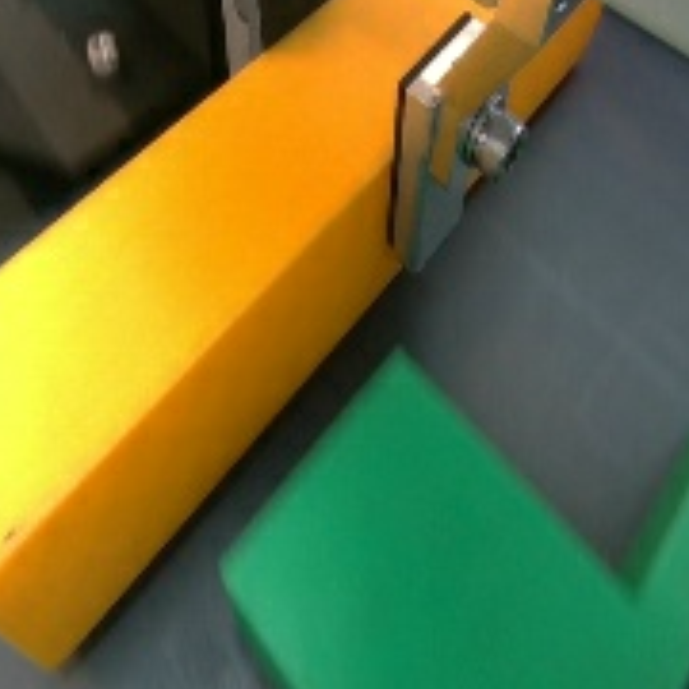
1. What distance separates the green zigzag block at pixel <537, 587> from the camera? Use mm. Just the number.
98
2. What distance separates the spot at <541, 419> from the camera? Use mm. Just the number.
145
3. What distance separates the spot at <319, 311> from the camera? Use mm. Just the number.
126
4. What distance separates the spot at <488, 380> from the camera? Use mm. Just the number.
149
